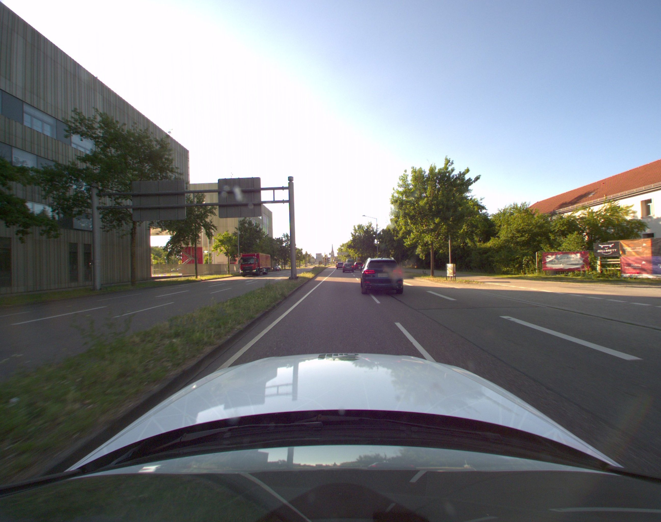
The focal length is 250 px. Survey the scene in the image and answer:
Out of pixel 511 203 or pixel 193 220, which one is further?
pixel 193 220

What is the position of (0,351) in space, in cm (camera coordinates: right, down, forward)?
(-648, 175, 478)

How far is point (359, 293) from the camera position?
12.2 m

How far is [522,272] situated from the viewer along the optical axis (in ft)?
69.7

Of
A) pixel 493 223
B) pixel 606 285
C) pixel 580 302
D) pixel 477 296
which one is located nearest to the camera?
pixel 580 302

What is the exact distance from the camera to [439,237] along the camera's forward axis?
21.1 meters

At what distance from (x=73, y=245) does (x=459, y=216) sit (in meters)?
34.0

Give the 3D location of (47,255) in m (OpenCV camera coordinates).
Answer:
(-24.43, -0.38, 21.04)

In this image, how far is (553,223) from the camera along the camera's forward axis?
22.1 metres

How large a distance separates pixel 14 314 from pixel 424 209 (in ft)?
74.7

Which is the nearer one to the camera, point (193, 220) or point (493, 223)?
point (193, 220)

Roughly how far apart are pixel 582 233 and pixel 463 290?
18.0 metres

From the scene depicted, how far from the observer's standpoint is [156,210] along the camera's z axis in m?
18.7

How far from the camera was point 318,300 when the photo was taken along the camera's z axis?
10.1 m

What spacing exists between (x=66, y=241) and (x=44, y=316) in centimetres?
1998

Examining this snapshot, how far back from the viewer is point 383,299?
10.1m

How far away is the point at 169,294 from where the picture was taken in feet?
50.3

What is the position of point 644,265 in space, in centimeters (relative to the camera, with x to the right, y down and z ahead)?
(1994, 39, 1594)

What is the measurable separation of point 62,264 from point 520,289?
1382 inches

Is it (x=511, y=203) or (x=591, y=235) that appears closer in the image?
(x=591, y=235)

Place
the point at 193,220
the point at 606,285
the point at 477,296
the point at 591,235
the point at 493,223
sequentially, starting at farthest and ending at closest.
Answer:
1. the point at 493,223
2. the point at 193,220
3. the point at 591,235
4. the point at 606,285
5. the point at 477,296

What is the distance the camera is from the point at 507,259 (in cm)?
2266

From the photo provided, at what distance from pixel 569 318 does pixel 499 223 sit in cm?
2510
